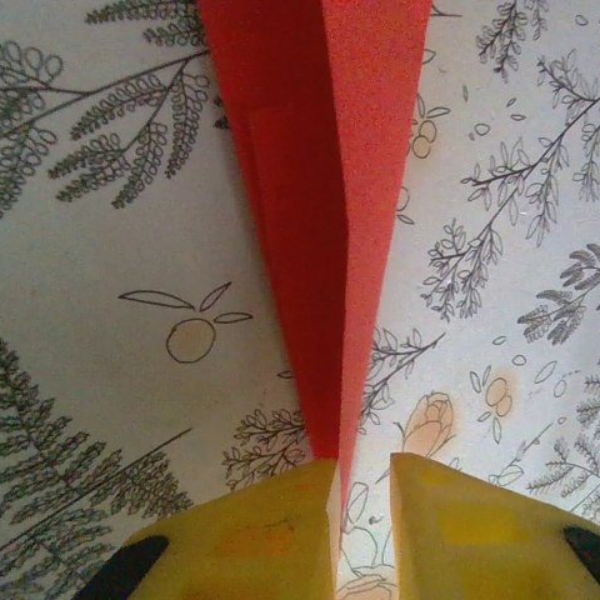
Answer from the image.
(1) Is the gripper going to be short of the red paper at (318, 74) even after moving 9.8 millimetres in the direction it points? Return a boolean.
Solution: true
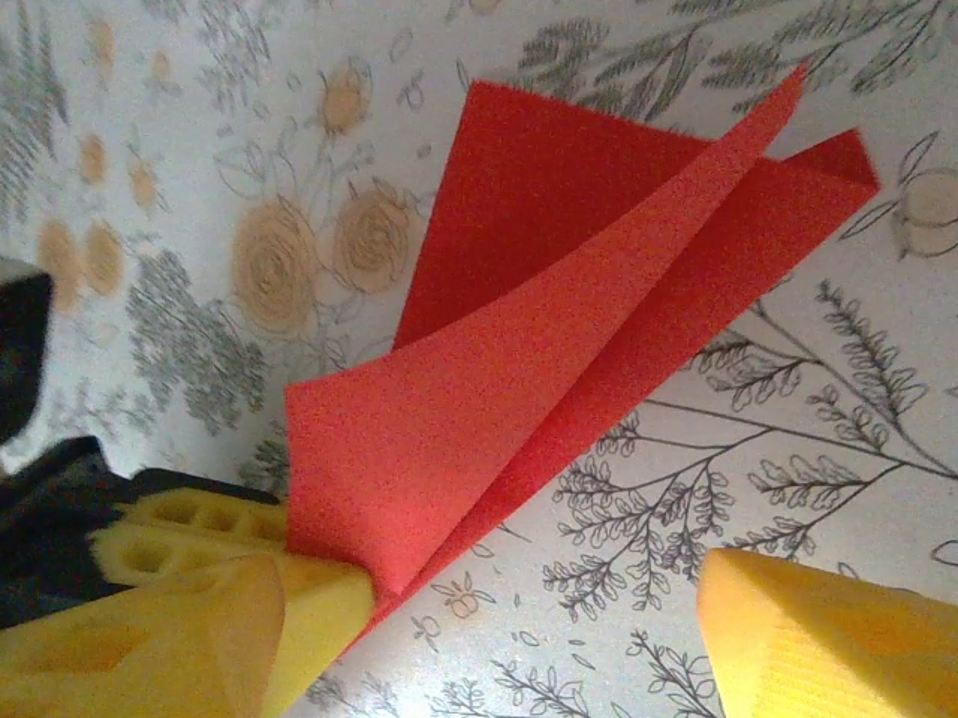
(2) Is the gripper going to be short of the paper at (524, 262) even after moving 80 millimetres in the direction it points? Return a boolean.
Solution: false
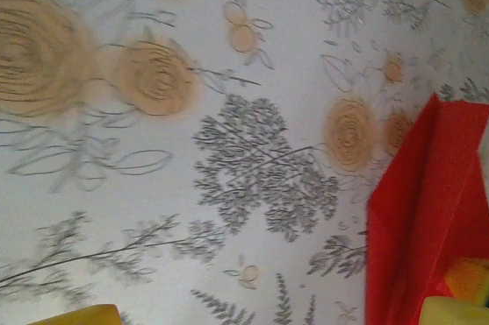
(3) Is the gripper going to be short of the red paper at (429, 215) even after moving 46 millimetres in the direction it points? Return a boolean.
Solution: true
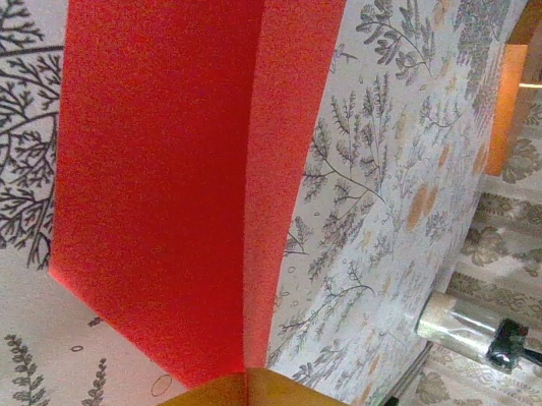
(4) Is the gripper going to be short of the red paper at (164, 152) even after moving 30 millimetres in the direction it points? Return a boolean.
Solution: false
